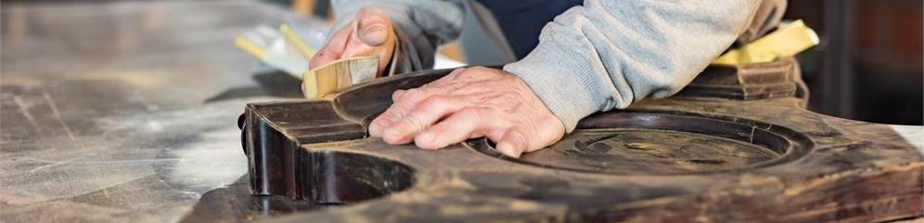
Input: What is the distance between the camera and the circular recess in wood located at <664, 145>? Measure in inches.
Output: 60.5 inches.
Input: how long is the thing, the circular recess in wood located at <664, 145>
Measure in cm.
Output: 29.0 centimeters.
